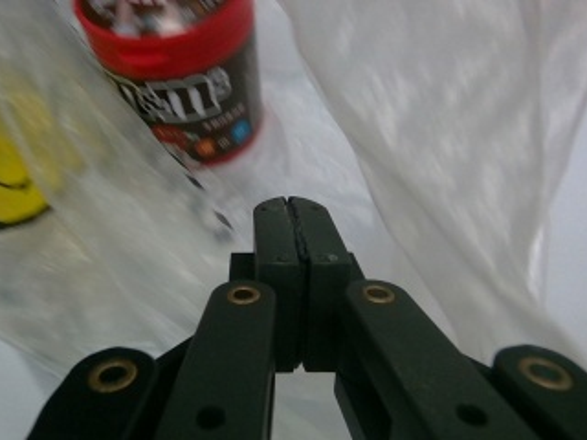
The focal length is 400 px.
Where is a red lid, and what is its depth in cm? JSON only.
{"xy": [155, 57], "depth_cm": 13.3}
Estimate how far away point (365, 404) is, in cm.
6.6
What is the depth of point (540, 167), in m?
0.182
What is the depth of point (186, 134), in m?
0.168
